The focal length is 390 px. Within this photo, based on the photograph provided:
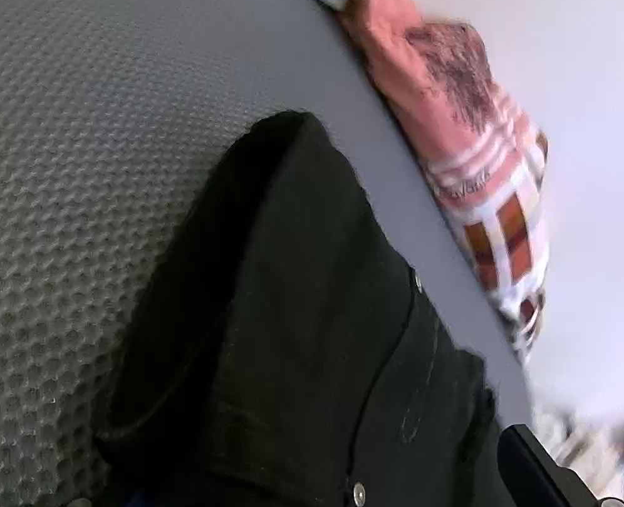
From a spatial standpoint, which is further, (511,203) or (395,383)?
(511,203)

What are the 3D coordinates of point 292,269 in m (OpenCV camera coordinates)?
(-0.007, 0.005, 0.131)

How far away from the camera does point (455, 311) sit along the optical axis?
0.461 metres

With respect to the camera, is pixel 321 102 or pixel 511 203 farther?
pixel 511 203

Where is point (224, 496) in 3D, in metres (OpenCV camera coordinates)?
(-0.025, 0.064, 0.087)

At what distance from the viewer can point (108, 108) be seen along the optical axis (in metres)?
0.140

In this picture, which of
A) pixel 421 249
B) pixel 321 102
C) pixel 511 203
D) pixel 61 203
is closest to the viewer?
pixel 61 203

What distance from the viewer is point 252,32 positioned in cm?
26.4

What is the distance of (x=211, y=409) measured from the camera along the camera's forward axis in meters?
0.091

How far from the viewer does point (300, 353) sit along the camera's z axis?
12.5cm

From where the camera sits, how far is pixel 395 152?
455 millimetres

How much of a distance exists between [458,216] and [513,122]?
0.683 ft

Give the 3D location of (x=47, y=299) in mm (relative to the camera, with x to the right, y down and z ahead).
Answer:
(-83, 11, 99)

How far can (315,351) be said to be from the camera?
0.436 ft

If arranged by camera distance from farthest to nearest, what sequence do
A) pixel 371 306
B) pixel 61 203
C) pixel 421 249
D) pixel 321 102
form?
pixel 421 249
pixel 321 102
pixel 371 306
pixel 61 203

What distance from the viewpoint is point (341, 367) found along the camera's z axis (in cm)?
15.1

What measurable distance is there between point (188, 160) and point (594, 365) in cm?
125.0

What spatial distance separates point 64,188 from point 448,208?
19.84 inches

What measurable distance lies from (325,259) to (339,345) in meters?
0.036

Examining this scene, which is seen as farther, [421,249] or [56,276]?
[421,249]

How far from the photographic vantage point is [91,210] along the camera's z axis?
123 millimetres

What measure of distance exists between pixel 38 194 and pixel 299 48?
0.290m

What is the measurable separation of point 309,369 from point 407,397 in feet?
0.314
